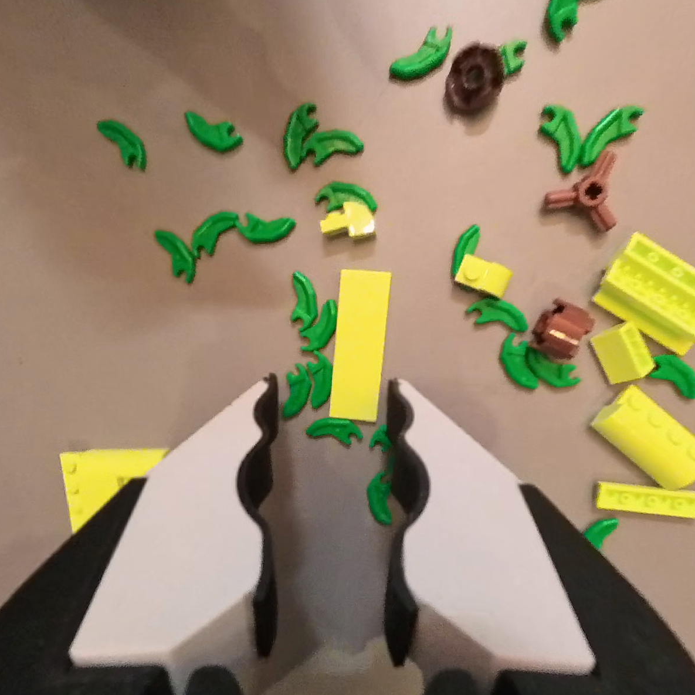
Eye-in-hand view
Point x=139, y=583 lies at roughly 6.6 centimetres from the camera.
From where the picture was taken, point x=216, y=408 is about 16.7 centimetres away.
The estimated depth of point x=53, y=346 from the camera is 17.3 centimetres.
